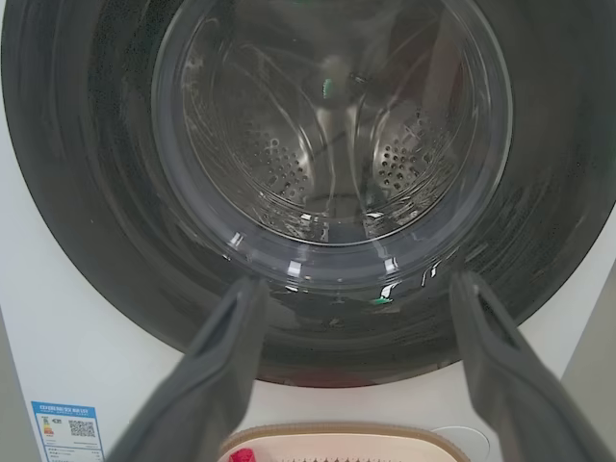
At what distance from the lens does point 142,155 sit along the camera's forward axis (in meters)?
0.418

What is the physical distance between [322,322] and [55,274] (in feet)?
0.844

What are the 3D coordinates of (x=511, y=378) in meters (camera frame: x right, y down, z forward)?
(0.032, 0.024, 0.069)

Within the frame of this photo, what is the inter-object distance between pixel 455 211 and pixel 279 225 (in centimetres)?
17.7

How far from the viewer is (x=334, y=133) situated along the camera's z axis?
44.2 centimetres

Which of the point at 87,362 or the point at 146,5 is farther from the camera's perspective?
the point at 87,362

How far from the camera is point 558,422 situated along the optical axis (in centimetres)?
6.1

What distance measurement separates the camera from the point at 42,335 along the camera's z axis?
509 millimetres

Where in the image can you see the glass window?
(332, 100)

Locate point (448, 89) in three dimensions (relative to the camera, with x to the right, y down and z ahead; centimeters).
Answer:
(12.4, -12.4, 40.0)

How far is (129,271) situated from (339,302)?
0.192 metres

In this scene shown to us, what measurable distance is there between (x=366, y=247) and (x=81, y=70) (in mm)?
290

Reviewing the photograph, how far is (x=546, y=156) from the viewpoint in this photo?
37.5 cm

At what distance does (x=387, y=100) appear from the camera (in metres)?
0.421

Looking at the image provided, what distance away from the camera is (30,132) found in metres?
0.382

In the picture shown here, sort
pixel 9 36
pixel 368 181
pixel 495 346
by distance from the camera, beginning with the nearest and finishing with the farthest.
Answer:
pixel 495 346
pixel 9 36
pixel 368 181

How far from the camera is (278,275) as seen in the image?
479 mm
